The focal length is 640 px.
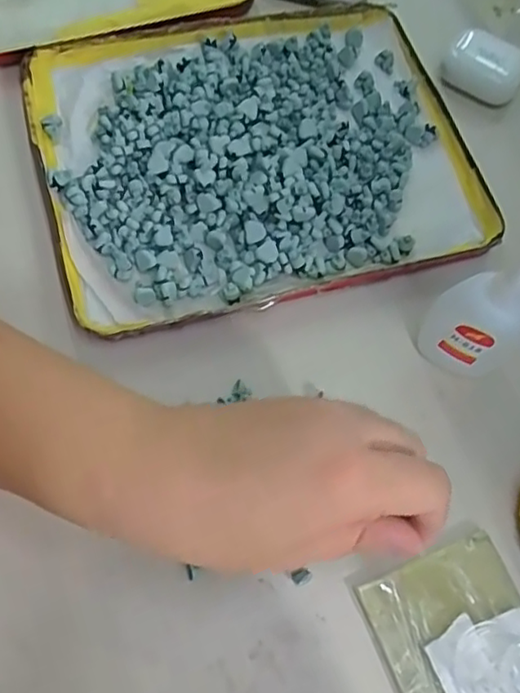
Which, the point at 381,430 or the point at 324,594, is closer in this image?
the point at 381,430

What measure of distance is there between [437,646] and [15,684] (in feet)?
0.589

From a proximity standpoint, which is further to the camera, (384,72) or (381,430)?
(384,72)

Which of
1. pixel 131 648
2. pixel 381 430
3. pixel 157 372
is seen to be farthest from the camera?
pixel 157 372

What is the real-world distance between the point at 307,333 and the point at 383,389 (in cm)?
5.0

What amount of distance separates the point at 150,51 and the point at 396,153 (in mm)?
171

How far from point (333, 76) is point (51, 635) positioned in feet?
1.166

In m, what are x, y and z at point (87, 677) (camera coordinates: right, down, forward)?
(-0.073, 0.139, 0.268)

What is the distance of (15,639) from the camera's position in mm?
269

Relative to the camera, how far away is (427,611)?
11.26 inches

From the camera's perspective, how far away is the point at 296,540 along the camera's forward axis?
0.215 m

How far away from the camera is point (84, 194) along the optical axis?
35.3 centimetres

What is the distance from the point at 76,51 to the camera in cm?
39.8

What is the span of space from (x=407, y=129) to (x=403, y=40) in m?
0.079

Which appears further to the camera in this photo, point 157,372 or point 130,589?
point 157,372

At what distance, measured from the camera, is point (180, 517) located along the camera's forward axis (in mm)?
206

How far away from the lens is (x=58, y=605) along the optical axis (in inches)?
10.83

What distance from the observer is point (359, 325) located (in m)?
0.347

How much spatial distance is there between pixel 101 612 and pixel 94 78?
310mm

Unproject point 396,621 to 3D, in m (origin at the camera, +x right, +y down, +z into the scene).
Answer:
(0.060, 0.122, 0.283)

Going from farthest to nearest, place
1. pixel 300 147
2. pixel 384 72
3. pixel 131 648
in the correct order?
pixel 384 72 → pixel 300 147 → pixel 131 648

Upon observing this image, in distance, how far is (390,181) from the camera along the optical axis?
37.5cm

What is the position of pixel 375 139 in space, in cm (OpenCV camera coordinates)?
(7.0, -12.6, 38.9)
